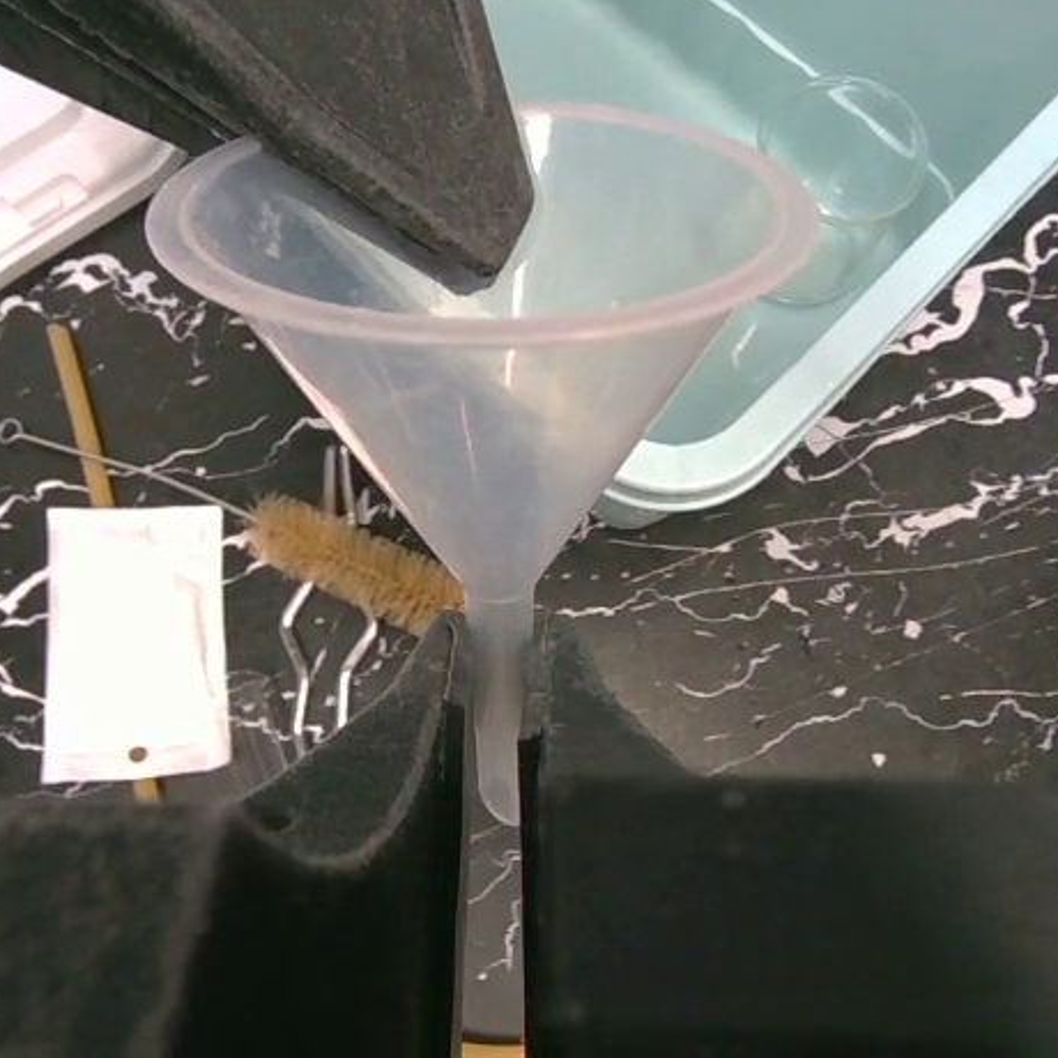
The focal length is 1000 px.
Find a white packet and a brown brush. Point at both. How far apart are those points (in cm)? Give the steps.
White packet: at (134, 640), depth ≈ 34.9 cm
Brown brush: at (350, 562), depth ≈ 34.8 cm
Gap across the image ≈ 8.1 cm
Depth gap = 34.9 - 34.8 = 0.1 cm
Straight-line distance = √(gap across the image² + depth gap²) = √(8.1² + 0.1²) = 8.1 cm
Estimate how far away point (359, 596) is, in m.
0.348
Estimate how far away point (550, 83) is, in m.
0.417
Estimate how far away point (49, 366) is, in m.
0.388
